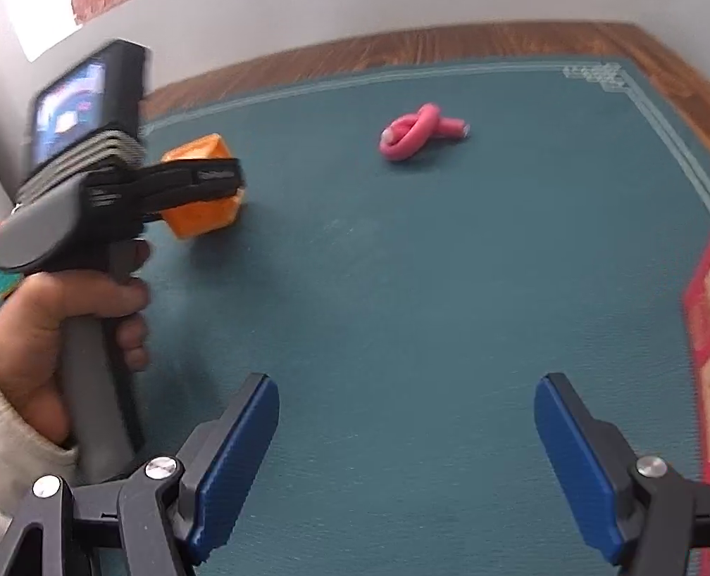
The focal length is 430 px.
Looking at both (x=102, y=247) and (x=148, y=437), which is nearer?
(x=102, y=247)

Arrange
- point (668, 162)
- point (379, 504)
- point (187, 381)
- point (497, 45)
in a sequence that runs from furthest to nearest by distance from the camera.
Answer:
point (497, 45), point (668, 162), point (187, 381), point (379, 504)

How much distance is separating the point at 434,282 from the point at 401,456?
0.347ft

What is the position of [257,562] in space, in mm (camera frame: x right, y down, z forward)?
(-47, 123, 163)

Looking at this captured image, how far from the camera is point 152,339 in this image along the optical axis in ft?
0.908

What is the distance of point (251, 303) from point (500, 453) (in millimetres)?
177

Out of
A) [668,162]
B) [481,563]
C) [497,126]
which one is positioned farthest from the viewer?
[497,126]

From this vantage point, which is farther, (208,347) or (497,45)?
(497,45)

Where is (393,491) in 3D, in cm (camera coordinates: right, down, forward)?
(1.5, 8.9, 17.4)

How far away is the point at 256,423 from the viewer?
0.337 feet

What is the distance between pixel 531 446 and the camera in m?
0.170

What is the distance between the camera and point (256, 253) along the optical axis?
31.0cm

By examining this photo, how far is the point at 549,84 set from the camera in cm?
40.0

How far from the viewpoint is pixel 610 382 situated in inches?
6.99

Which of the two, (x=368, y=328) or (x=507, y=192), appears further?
(x=507, y=192)

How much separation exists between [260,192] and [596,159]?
0.284 m

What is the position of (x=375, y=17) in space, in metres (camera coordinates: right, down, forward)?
(0.024, -0.485, 0.668)

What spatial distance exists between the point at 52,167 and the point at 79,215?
6.1 centimetres

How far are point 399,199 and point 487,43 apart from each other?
1.308 ft

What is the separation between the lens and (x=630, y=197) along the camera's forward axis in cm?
25.5

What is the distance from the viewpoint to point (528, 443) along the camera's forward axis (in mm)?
172

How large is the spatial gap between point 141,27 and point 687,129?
0.991 metres

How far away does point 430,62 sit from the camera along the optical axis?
511 mm
